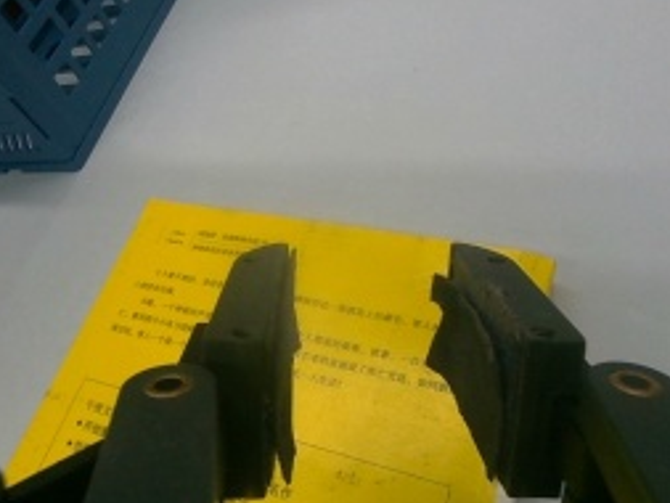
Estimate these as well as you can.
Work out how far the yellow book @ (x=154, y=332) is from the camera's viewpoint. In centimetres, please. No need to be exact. I'd estimate 19 centimetres.
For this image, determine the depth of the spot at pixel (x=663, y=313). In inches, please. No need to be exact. It's roughly 7 inches from the lens.
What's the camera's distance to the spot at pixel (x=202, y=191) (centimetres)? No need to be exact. Roughly 24 centimetres.
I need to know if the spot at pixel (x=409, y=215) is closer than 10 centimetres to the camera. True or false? false
